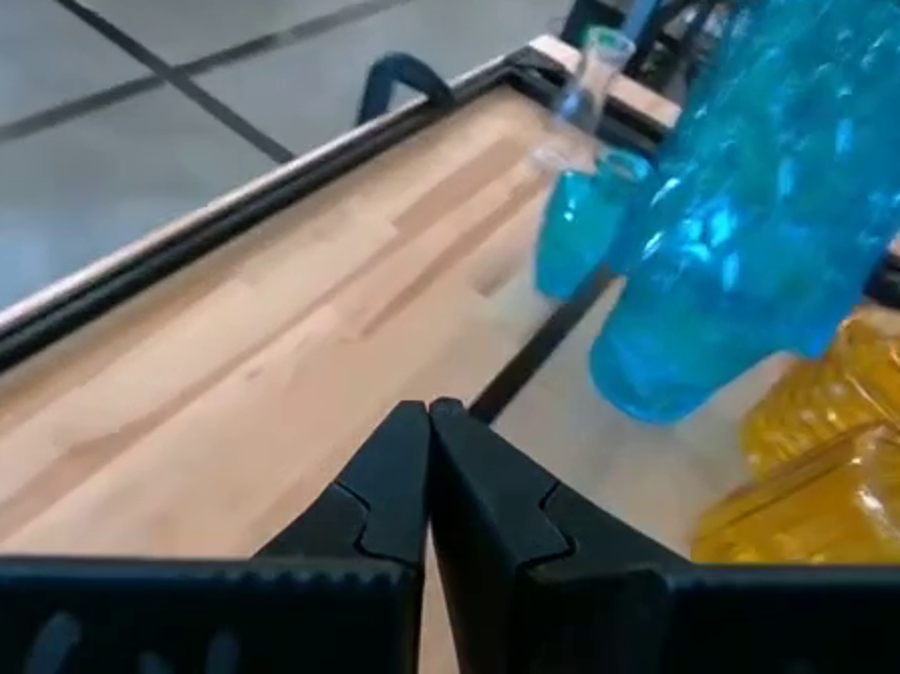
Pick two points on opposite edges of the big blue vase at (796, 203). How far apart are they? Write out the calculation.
Physical size ≈ 6.9 cm
Endpoints: (674, 126), (880, 256)
Size in the image = sqrt((880 - 674)^2 + (256 - 126)^2) = 244 px
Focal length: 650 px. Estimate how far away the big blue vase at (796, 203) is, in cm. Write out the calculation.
Distance = focal length * physical size / size in the image = 650 * 6.9 / 244 = 18.4 cm
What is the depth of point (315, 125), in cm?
218.1
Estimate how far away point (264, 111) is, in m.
2.18
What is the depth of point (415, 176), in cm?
64.6
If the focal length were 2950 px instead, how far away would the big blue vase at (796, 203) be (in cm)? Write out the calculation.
Distance = focal length * physical size / size in the image = 2950 * 6.9 / 244 = 83.4 cm
